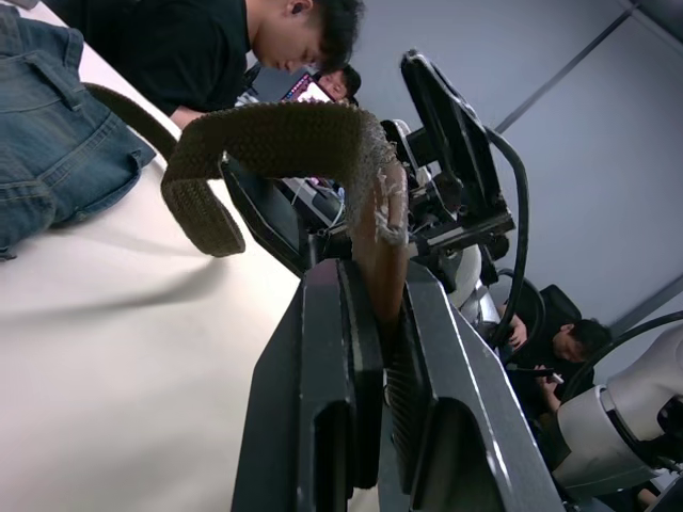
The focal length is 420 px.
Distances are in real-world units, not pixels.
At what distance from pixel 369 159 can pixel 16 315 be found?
8.61 inches

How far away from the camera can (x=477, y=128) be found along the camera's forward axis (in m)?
0.166

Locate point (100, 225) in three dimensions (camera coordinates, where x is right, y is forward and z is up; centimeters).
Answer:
(-17.7, 30.8, 2.1)

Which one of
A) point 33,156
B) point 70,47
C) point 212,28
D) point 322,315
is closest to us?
point 322,315

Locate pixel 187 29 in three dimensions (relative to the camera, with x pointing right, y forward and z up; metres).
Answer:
(-0.317, 0.860, 0.464)

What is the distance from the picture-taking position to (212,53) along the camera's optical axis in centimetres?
88.8

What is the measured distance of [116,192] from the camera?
307 millimetres

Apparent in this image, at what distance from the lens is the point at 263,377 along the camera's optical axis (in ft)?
0.204

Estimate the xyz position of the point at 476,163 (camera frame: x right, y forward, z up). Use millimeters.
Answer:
(55, 171, 37)

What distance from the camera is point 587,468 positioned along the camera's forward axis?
0.938 ft

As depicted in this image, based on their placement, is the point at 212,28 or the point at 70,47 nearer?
the point at 70,47

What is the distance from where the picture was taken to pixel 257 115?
0.110m

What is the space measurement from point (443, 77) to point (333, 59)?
0.921 m

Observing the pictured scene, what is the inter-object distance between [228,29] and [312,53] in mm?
193

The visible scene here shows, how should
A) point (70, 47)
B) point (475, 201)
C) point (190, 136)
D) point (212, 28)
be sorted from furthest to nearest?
1. point (212, 28)
2. point (70, 47)
3. point (475, 201)
4. point (190, 136)

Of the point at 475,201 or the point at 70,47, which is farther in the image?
the point at 70,47

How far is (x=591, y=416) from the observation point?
295 millimetres

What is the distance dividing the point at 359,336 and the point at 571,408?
0.318 m

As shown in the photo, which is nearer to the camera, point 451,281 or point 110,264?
point 451,281

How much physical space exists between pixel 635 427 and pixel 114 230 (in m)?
0.390

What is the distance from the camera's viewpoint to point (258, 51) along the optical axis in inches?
39.64

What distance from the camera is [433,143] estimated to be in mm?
177

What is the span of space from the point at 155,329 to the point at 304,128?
0.719 feet
